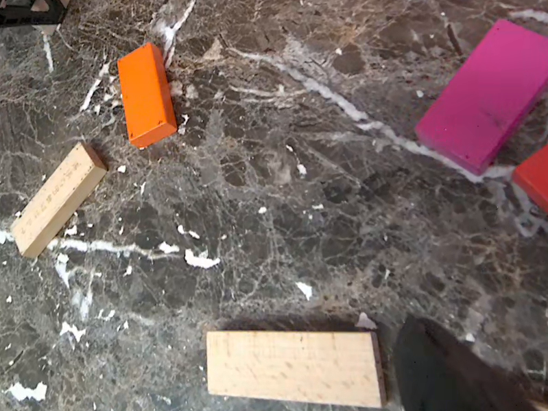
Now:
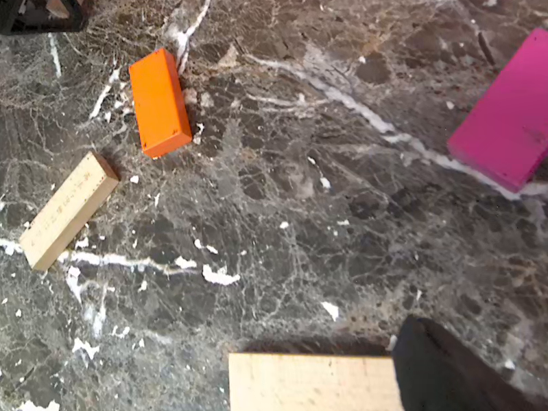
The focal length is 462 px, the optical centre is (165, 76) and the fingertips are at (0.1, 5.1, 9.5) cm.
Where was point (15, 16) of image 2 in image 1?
out of view
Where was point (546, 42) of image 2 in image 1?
[508, 32]
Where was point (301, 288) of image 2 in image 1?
[277, 270]
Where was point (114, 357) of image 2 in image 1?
[100, 339]
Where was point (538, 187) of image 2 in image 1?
[500, 170]
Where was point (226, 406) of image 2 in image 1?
[204, 383]
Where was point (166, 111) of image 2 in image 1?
[153, 103]
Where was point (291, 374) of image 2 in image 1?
[265, 349]
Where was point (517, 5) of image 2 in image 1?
out of view
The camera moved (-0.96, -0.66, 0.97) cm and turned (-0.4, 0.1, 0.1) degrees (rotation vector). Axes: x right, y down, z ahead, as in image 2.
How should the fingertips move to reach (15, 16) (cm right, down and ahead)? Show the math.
Match in image 1: out of view, so can't triangulate
Estimated depth: about 31.0 cm
Right of the camera: about -10.1 cm
Down from the camera: about -3.8 cm
From the fingertips = (right, down, depth) - fingertips = (-10.1, -3.8, 31.0) - (0.1, 5.1, 9.5) = (-10.2, -8.9, 21.5) cm
Would the fingertips close on that exact spot? no
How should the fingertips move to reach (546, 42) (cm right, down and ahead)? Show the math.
Match in image 1: (508, 32)
Lens distortion: small
With the camera's turn undone = (508, 32) rotated by (0.4, -0.1, -0.1) degrees = (507, 28)
Parallax in x = 507 - 546 = -39 px
Pixels from centre = 507 - 165 = 342 px
Depth = (focal length * move right - pixels from centre * move ahead) / parallax = (462 * (-0.96) - 342 * 0.97) / (-39) = (-443.52 - 331.74) / (-39) = -775.26 / (-39) = 19.9 cm
Right of the camera = (x - centre x) * depth / focal length = (546 - 165) * 19.9 / 462 = 16.4 cm
Down from the camera = (y - centre y) * depth / focal length = (42 - 76) * 19.9 / 462 = -1.5 cm
From the fingertips = (right, down, depth) - fingertips = (16.4, -1.5, 19.9) - (0.1, 5.1, 9.5) = (16.3, -6.6, 10.4) cm
Would the fingertips close on that exact spot? no
